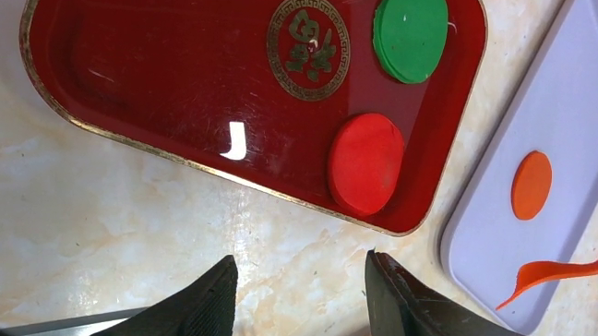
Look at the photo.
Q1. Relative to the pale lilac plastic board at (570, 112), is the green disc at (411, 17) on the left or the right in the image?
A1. left

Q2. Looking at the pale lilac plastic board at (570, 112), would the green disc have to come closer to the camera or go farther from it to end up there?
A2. farther

